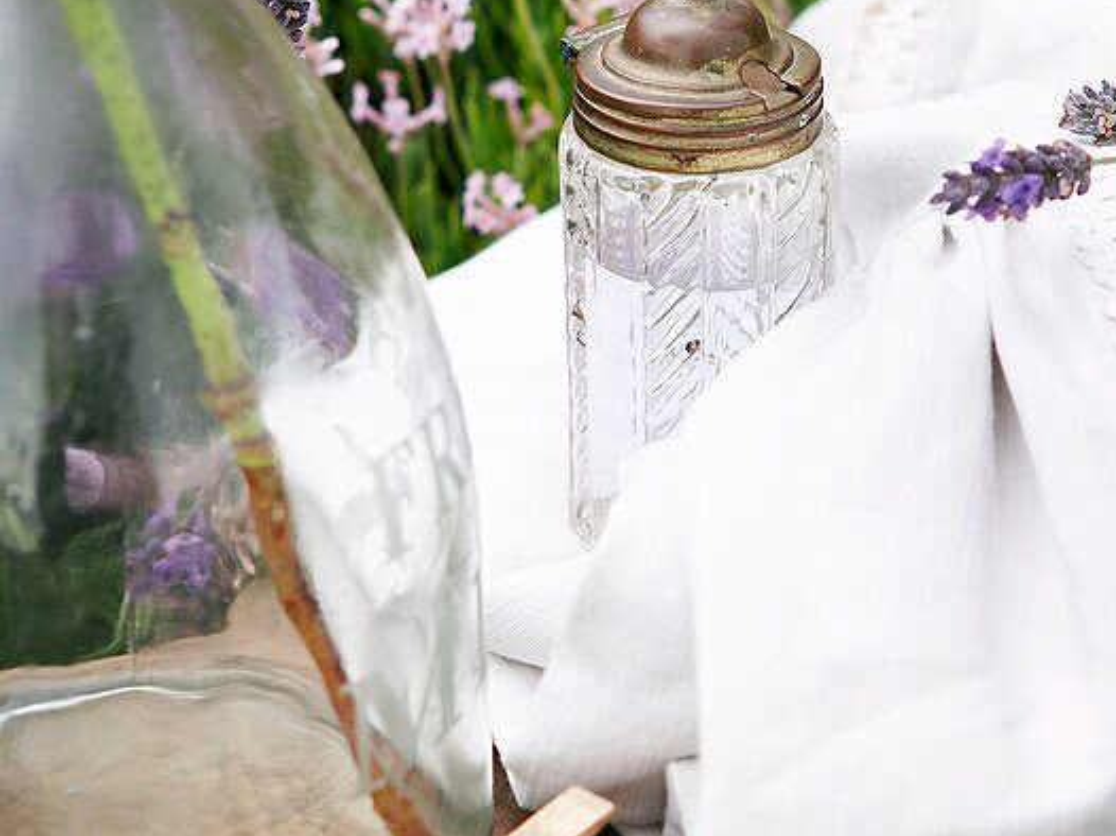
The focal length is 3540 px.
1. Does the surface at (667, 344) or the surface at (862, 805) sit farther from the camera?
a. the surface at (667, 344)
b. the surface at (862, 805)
a
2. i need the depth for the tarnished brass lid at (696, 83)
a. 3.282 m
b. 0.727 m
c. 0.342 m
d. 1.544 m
b
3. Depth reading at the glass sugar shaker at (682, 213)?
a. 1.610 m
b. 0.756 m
b
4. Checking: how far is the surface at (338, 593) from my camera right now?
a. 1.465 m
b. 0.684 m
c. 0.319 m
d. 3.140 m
b
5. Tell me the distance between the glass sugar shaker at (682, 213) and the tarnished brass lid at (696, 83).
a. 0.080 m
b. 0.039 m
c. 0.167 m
b
